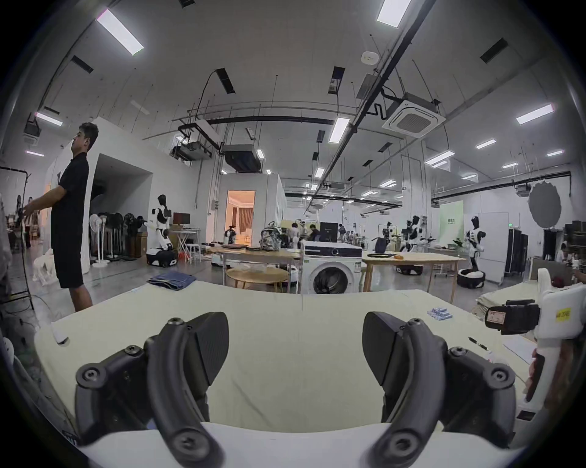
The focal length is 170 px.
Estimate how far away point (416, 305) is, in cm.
86.8
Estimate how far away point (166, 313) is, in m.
0.60
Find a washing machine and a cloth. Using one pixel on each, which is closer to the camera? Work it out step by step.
Washing machine: at (332, 265), depth ≈ 164.2 cm
Cloth: at (171, 280), depth ≈ 91.3 cm
Compare the depths: 91.3 < 164.2
Closer to the camera: cloth
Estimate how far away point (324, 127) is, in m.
6.23
